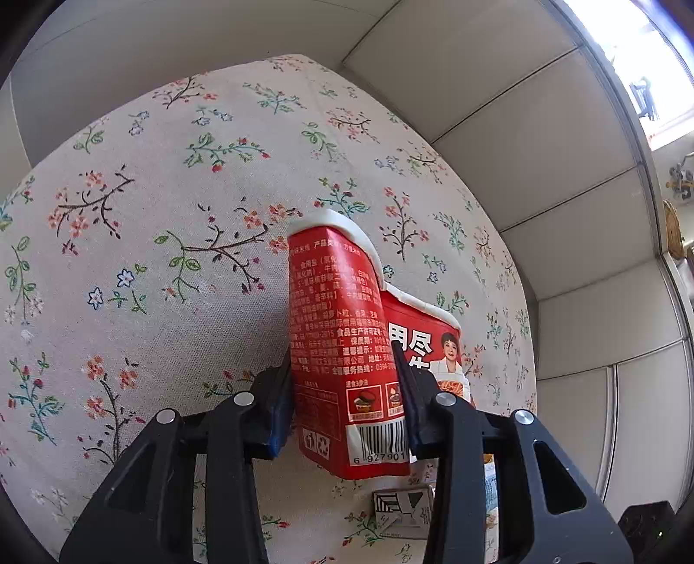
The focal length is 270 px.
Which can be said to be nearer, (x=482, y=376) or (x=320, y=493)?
(x=320, y=493)

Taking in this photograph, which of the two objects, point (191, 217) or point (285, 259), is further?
point (285, 259)

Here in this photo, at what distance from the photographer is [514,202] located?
0.73m

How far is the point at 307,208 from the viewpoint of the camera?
15.7 cm

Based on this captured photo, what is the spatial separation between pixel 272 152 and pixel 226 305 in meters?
0.10

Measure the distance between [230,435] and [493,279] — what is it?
0.985 feet

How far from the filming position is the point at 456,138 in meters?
0.68

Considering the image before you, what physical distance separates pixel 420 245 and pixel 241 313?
0.469ft

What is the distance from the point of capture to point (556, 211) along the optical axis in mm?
657

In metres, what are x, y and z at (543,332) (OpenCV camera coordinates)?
(0.773, 0.193, 0.833)

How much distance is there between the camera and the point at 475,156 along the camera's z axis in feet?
2.27

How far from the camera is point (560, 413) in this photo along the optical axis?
1.860 feet

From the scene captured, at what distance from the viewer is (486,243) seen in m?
0.29

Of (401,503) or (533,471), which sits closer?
(533,471)

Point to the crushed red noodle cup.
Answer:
(343,330)

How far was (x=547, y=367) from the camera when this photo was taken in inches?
28.52

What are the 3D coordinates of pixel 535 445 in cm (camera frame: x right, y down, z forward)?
(5.4, 4.6, 5.2)

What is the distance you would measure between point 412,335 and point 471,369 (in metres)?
0.12
